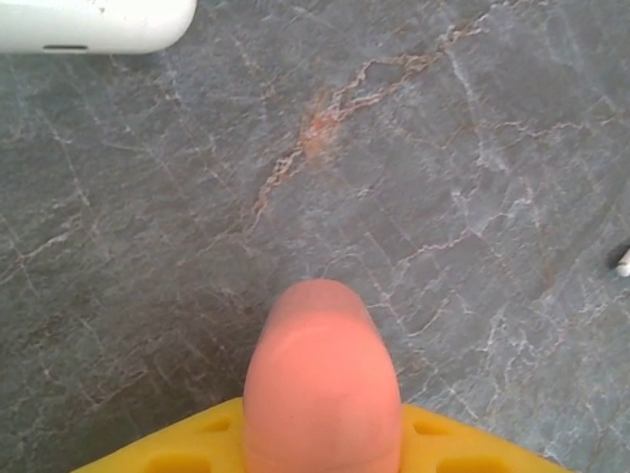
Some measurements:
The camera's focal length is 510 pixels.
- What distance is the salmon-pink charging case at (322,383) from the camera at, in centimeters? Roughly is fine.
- 6 cm
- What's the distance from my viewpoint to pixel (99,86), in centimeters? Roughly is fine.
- 12 cm
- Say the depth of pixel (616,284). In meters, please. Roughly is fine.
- 0.20 m
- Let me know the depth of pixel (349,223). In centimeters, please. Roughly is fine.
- 14 cm
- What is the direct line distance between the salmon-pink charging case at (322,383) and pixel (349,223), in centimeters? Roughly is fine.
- 8 cm
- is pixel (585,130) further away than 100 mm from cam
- Yes
